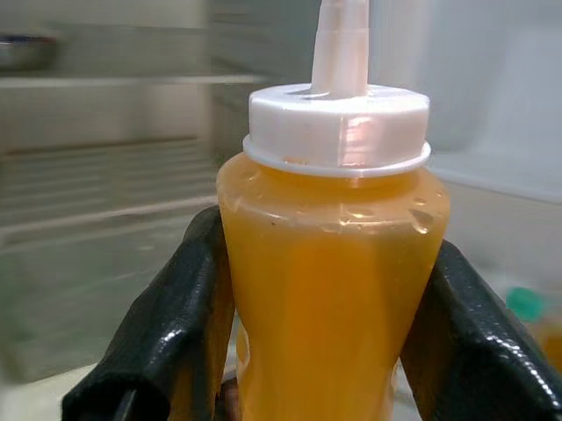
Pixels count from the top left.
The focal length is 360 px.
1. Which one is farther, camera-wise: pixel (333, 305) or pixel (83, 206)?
pixel (83, 206)
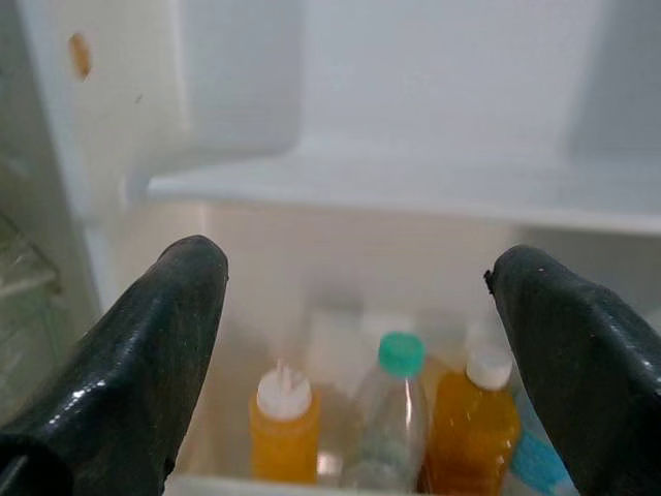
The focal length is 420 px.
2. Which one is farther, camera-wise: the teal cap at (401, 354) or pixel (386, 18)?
teal cap at (401, 354)
